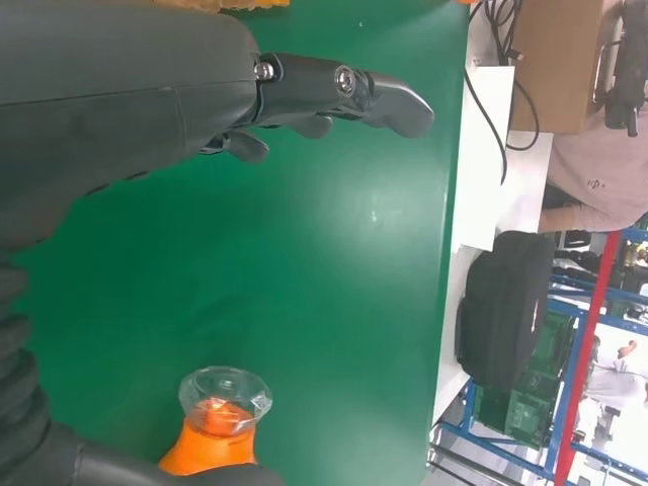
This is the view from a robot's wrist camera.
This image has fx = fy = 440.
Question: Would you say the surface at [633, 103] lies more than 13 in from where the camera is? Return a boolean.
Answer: true

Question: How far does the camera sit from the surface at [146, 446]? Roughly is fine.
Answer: 11 in

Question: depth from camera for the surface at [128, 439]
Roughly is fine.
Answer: 11 in

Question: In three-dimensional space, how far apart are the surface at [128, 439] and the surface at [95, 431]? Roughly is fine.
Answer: 1 in

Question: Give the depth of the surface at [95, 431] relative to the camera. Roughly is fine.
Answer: 10 in

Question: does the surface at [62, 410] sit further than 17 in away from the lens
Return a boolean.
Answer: false

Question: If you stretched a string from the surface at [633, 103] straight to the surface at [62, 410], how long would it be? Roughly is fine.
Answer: 31 in

